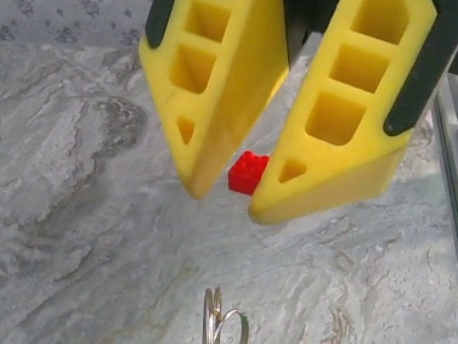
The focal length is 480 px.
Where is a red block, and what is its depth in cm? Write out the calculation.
Location: (246, 174)
Endpoints: (237, 191), (253, 153)
Size in pixels = √((253 - 237)² + (191 - 153)²) = 41 px
Physical size ≈ 3.5 cm
Depth = focal length · physical size / size in pixels = 480 · 3.5 / 41 = 41.0 cm
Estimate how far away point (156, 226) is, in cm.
38.8
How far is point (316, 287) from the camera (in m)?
0.33
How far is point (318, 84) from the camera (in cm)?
10.2
